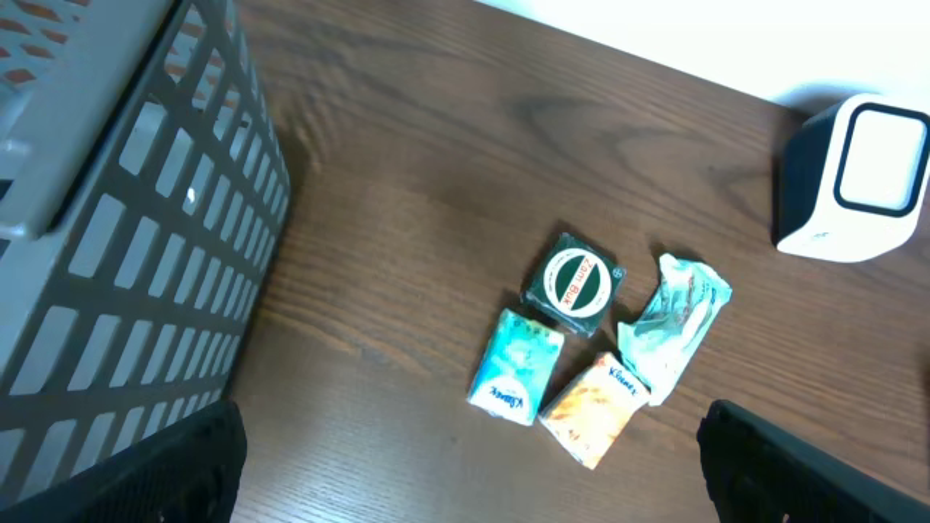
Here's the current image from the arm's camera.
Prompt: From the middle of the image, which direction, left or right, should a sideways sweep go so that it reaches the border having never met the grey basket seen at (147, 180)?
Response: right

Prompt: If this image were split down the middle into two tiles, which tile would hold the part of the grey basket seen at (147, 180), right or left?
Response: left

